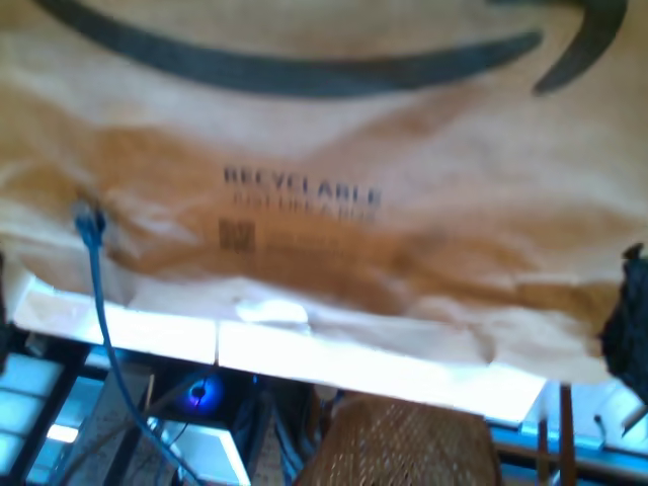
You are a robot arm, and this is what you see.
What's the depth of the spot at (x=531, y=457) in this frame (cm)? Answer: 245.2cm from the camera.
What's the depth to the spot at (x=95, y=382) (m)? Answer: Approximately 2.723m.
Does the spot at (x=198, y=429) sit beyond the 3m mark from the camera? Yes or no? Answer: no
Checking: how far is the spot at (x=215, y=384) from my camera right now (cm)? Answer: Depth: 180.2cm.
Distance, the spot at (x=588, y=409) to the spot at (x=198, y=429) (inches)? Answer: ~55.2in
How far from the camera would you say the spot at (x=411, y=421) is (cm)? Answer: It's about 153.6cm away.
